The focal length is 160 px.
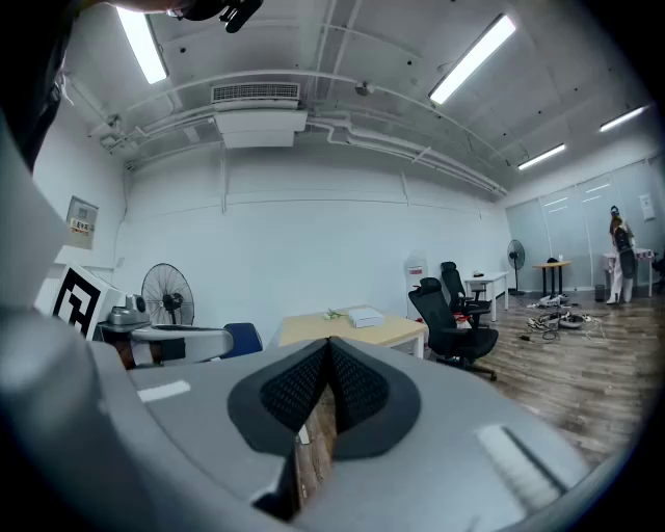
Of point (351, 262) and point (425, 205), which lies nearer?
point (351, 262)

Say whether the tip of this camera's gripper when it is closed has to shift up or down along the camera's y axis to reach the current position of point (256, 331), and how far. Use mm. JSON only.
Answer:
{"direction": "down", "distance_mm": 628}

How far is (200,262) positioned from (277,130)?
1918mm

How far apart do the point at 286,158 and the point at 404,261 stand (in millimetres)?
2452

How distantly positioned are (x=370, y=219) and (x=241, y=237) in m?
1.827

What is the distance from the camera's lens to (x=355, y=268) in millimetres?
2135

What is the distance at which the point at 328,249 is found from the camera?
2.079 meters

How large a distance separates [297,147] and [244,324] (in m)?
2.640

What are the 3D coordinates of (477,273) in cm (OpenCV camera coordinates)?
(330.7, 26.0, 277.9)

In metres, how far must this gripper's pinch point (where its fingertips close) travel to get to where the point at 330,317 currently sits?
1.601

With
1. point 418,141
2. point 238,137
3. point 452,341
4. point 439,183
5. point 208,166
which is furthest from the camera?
point 439,183

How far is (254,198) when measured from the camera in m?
1.923

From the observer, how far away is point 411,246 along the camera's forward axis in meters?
2.431

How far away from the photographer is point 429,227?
2606mm

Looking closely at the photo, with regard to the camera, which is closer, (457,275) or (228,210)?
(228,210)

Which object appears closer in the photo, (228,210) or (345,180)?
(228,210)

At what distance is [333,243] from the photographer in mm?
2104

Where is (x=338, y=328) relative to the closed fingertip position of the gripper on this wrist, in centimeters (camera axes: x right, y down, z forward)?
(7.0, 52.1, 118.3)

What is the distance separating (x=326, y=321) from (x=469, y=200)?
4.638 meters

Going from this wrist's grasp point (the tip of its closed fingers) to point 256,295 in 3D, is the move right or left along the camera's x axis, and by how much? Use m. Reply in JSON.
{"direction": "left", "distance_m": 0.905}

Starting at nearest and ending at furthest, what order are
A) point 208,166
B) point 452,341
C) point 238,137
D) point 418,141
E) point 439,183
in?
1. point 452,341
2. point 238,137
3. point 208,166
4. point 418,141
5. point 439,183

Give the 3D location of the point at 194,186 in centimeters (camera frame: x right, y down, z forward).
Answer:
(-195.8, -109.3, 170.9)

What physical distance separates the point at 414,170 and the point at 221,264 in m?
3.747

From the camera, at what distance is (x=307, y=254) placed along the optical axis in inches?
78.86

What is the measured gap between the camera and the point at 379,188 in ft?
7.986

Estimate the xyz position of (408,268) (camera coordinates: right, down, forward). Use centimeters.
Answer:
(120.9, 9.8, 228.5)

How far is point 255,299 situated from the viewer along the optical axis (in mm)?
1782
